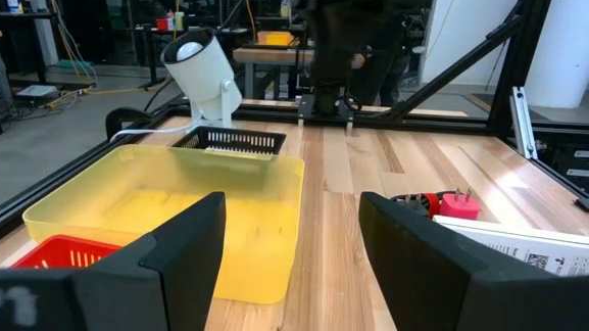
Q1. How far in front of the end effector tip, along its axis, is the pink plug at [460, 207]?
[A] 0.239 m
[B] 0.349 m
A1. [A]

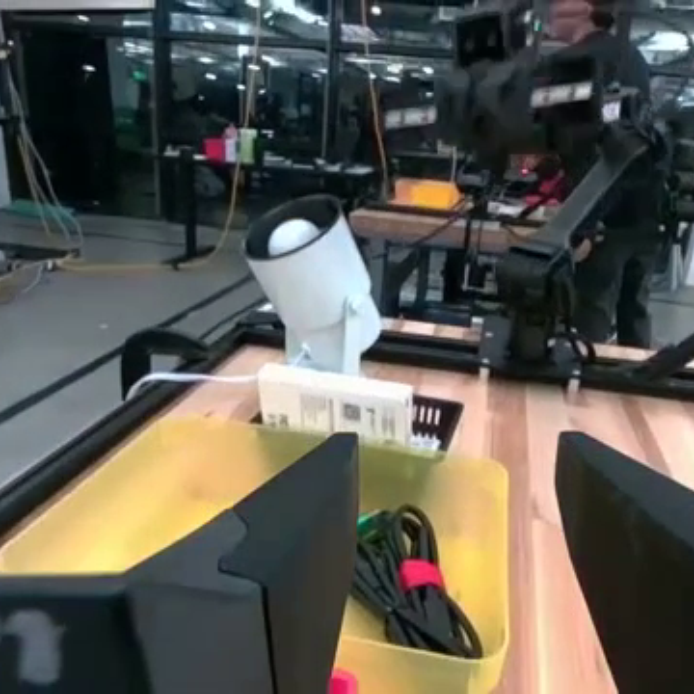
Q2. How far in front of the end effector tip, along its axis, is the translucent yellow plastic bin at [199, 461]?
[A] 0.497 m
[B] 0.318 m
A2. [B]

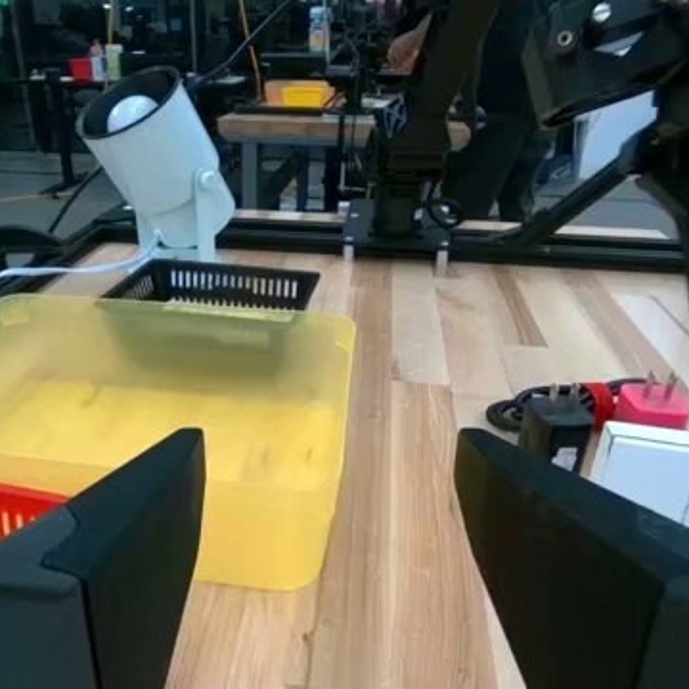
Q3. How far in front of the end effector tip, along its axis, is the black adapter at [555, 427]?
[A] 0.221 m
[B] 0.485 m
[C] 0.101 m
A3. [A]

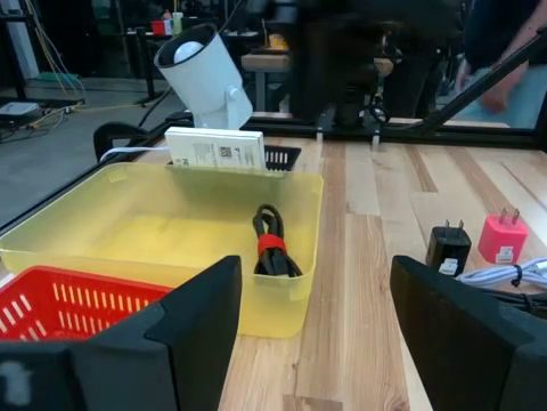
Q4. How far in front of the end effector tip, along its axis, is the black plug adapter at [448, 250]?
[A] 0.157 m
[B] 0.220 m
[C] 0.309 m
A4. [B]

